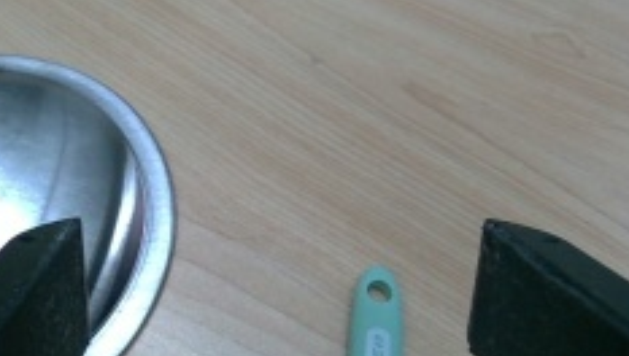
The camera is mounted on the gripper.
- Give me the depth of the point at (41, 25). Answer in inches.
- About 9.1 in
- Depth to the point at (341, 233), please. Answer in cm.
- About 19.5 cm
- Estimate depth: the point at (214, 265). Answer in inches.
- About 7.2 in
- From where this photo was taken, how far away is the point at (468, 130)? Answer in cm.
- About 22.5 cm
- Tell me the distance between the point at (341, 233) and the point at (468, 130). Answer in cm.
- About 6.6 cm
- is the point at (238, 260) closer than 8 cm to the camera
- No
